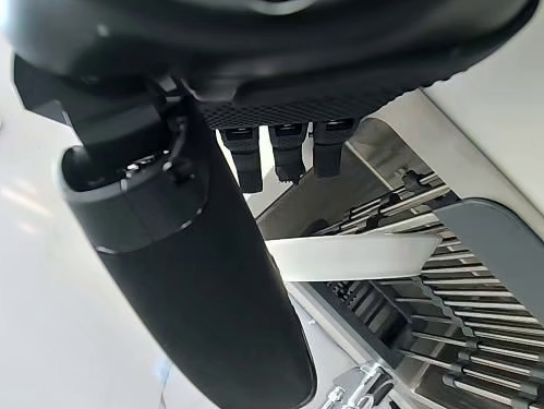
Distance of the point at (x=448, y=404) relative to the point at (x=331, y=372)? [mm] around 203 millimeters
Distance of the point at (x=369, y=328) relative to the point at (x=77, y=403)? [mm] around 419 millimeters
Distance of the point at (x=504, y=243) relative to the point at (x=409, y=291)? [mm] around 291 millimeters
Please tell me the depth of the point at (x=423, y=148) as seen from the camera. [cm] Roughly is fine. around 13 centimeters
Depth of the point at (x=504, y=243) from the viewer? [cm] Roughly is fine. around 14 centimeters
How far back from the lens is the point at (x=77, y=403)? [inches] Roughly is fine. around 17 inches
